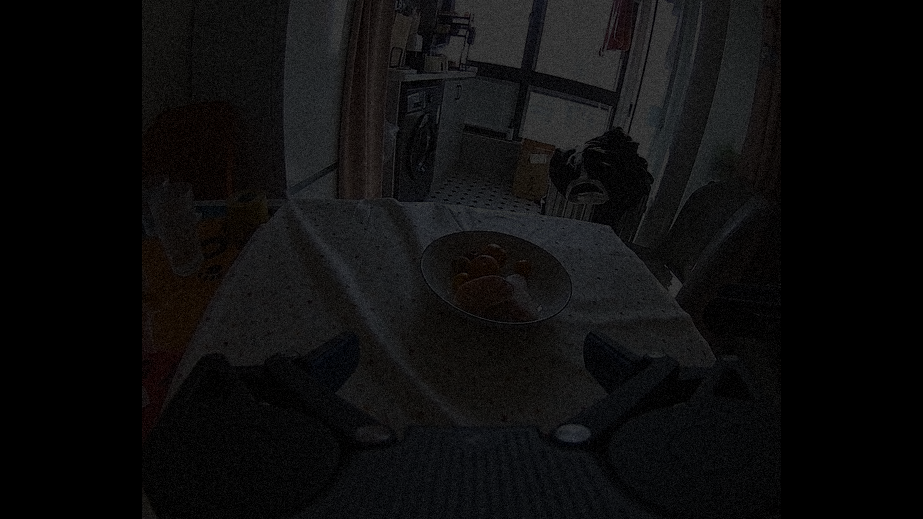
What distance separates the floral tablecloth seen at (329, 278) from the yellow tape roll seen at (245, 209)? Approx. 227 mm.
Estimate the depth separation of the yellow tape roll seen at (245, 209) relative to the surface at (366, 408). Approx. 195 mm.
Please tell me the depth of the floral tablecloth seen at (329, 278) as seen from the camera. Approx. 424 mm.
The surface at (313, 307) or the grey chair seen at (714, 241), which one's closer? The surface at (313, 307).
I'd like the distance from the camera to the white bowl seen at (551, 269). Approx. 482 mm.
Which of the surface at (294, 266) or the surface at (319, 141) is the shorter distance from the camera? The surface at (294, 266).
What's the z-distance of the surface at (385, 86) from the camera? Approx. 1247 mm.
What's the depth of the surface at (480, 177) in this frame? Approx. 2889 mm.
